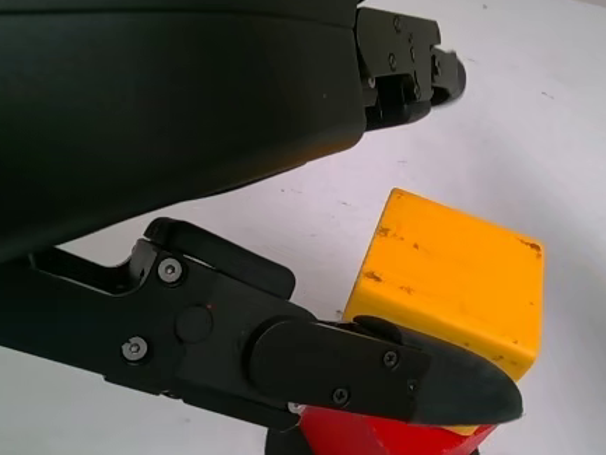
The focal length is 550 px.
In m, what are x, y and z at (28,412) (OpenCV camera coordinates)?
(-0.094, 0.064, 0.186)

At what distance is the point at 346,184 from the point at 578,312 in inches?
5.39

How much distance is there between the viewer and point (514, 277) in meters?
0.144

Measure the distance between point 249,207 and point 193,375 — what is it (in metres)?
0.193

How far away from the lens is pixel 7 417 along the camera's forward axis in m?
0.184

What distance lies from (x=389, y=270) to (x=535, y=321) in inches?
1.52

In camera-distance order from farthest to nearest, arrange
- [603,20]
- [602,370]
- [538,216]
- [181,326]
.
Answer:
[603,20] → [538,216] → [602,370] → [181,326]

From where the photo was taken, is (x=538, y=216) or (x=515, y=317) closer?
(x=515, y=317)

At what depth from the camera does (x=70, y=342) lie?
0.077 meters

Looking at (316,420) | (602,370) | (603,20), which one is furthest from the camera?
(603,20)

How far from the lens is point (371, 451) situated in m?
0.158

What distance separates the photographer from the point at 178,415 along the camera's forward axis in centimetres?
19.5

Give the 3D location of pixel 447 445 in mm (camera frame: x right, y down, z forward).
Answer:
(42, 64, 155)

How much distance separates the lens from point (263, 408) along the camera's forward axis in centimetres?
9.4

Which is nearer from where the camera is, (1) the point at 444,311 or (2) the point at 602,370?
(1) the point at 444,311

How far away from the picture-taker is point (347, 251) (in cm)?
26.8

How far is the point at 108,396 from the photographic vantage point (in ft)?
0.641

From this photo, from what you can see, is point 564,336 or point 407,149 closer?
point 564,336

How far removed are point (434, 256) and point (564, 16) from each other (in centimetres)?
49.7

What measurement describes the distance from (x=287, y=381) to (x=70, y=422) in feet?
0.421

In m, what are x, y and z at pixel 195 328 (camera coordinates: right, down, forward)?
(-0.017, 0.016, 0.086)

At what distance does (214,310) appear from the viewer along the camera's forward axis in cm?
8.8

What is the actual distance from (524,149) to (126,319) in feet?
1.089
